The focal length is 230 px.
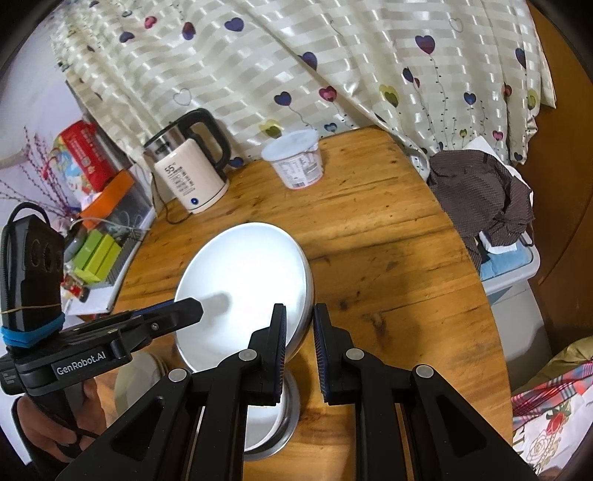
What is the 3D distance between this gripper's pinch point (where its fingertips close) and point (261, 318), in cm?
4.2

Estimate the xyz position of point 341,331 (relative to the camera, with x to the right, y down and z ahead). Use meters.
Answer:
(0.020, 0.036, 0.095)

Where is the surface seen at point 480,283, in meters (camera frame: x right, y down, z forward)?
(0.214, 0.037, 0.199)

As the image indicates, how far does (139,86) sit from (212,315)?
0.683 meters

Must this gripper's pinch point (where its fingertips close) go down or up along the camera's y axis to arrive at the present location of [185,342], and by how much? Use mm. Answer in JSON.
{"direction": "down", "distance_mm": 29}

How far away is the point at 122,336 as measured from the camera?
3.58 inches

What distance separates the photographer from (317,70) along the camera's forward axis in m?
0.411

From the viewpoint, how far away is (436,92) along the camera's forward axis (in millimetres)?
466

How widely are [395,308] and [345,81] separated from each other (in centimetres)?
48.6

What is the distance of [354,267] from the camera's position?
0.285m

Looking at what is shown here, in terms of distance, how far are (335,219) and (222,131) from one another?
1.348ft

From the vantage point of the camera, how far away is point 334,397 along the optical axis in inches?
2.60

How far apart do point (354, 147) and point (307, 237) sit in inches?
10.99

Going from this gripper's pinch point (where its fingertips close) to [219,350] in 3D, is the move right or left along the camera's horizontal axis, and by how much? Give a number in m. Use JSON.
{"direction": "left", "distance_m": 0.056}

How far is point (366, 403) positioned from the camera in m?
0.054

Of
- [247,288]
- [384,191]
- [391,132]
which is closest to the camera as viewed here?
[247,288]

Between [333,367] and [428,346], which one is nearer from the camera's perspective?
[333,367]

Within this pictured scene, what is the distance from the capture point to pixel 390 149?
1.403 feet

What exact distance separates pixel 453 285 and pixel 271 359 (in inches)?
9.21

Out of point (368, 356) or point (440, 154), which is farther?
point (440, 154)

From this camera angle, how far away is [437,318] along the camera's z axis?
20.2 centimetres

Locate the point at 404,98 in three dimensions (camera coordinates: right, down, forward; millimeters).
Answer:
(290, -409, 459)

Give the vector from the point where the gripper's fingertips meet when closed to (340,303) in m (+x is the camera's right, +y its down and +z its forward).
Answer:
(0.051, 0.026, 0.133)

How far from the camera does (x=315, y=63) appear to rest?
395 millimetres

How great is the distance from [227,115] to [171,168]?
8.34 inches

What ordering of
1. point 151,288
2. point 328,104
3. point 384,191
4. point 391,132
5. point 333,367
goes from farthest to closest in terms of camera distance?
point 328,104 → point 391,132 → point 151,288 → point 384,191 → point 333,367

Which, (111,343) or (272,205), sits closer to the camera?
(111,343)
